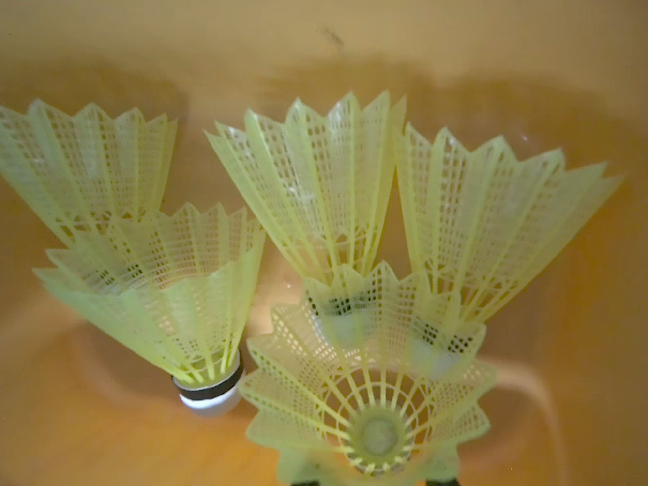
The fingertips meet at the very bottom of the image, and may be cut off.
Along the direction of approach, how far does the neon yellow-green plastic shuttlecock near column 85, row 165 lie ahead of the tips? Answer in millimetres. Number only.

56

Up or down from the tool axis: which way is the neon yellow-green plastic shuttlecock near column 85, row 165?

up

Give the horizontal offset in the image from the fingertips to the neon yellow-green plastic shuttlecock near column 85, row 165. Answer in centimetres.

left by 9.8

